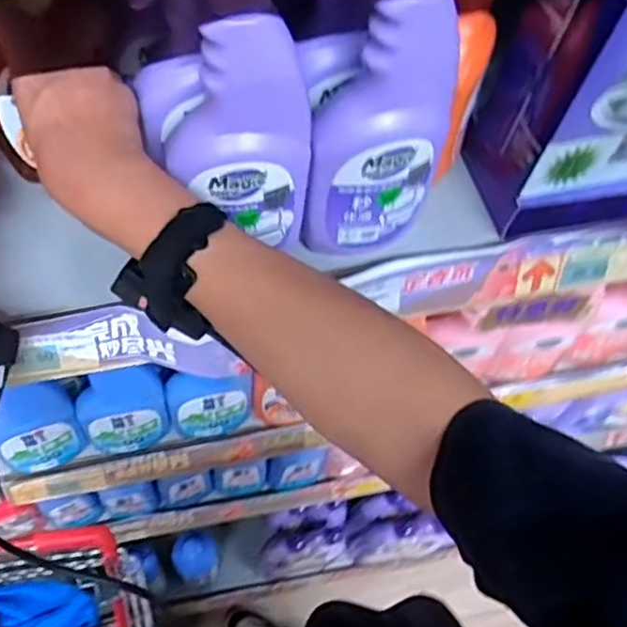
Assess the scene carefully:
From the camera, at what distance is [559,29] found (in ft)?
1.481

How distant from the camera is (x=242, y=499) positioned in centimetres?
104.4

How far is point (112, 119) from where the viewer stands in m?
0.394

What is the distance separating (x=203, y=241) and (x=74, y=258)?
0.569 ft

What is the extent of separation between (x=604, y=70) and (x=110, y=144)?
0.305 m

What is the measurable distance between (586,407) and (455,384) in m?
0.809

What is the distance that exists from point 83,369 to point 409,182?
0.281m

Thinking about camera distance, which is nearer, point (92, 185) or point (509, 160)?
point (92, 185)

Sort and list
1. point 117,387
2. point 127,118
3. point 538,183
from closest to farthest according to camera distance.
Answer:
point 127,118 < point 538,183 < point 117,387

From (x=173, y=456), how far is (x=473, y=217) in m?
0.427

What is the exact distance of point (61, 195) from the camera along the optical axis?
0.388 meters

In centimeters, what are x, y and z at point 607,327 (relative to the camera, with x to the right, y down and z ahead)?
(32.3, 1.6, 79.3)

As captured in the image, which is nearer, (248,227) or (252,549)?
(248,227)

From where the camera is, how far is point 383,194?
479 mm

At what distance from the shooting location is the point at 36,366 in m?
0.480

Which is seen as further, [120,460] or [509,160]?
[120,460]

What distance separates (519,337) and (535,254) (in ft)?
0.691

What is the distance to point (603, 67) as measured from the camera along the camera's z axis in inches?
17.04

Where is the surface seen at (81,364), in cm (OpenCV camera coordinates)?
(-18.1, 3.9, 49.3)

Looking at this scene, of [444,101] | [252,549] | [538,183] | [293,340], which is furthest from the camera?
[252,549]

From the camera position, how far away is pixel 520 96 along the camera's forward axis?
51.6 cm

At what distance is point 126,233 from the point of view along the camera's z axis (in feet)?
1.250

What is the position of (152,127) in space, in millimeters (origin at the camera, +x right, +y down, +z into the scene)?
(-116, -133, 463)
